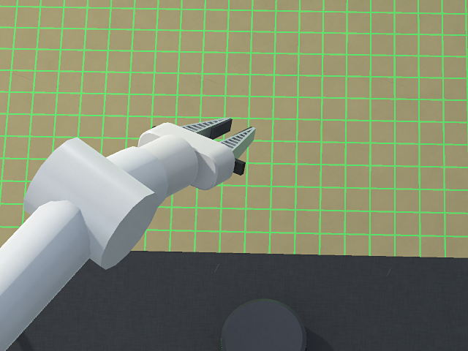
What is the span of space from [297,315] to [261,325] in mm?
37

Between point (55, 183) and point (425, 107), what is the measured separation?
4.933 feet

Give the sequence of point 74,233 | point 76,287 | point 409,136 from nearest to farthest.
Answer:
point 74,233 < point 76,287 < point 409,136

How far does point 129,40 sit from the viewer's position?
2.898 m

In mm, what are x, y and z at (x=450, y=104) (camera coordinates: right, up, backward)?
(340, 111, -2839)

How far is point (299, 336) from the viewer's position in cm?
178.5

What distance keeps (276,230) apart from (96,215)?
138.4 centimetres

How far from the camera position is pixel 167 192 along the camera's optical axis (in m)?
1.494

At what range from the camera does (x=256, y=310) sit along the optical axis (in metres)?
1.796

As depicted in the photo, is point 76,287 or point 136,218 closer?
point 136,218

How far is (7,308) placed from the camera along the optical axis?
1.352 metres

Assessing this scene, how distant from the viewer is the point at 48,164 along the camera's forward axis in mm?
1409

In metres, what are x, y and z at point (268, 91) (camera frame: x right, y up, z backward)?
(0.055, 0.134, -2.857)

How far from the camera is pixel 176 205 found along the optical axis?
109.73 inches

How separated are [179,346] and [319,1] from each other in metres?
1.201

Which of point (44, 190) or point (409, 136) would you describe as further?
point (409, 136)

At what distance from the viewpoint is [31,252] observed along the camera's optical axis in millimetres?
1374

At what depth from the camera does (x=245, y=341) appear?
1.784 m

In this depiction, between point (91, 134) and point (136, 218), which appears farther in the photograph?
point (91, 134)

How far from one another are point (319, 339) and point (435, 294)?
127 millimetres

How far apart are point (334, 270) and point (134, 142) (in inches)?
40.42

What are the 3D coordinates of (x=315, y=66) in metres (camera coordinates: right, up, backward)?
(0.130, 0.173, -2.871)

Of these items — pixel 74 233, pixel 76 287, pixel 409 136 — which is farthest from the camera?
pixel 409 136
